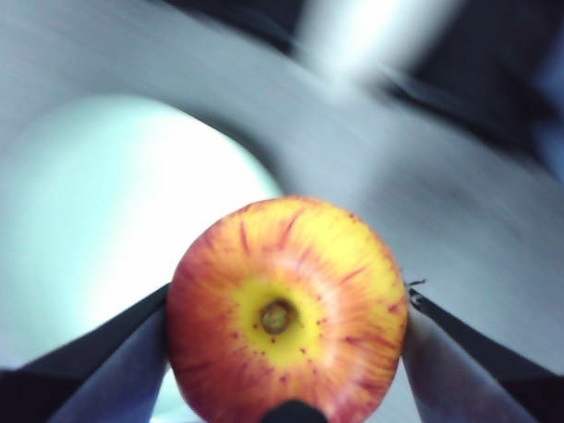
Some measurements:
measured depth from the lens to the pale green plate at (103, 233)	30.1 centimeters.
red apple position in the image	(286, 313)
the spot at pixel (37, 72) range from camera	32.4 centimeters.
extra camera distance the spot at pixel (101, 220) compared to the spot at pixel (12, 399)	22.9 centimeters.
